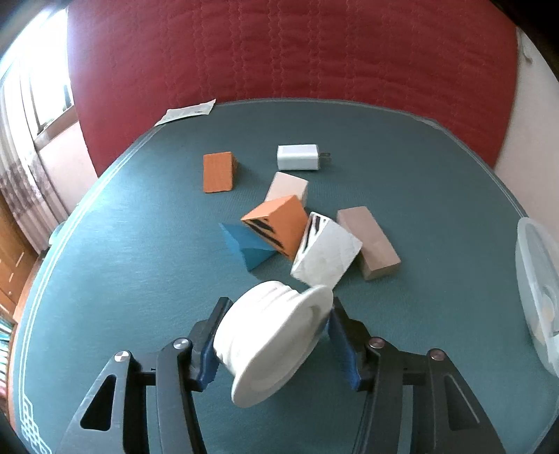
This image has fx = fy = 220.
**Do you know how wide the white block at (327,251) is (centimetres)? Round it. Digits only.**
4

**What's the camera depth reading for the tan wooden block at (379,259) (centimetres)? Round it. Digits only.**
14

